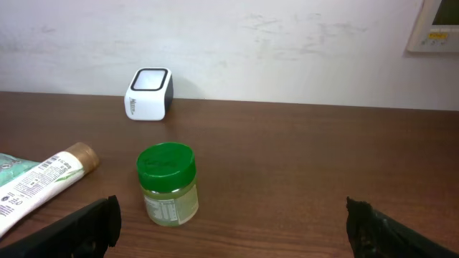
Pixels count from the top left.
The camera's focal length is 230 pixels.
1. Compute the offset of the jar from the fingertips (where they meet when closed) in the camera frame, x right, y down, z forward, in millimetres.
[-66, 8, 160]
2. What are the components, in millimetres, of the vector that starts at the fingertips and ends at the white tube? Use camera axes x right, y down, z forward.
[-245, 40, 201]
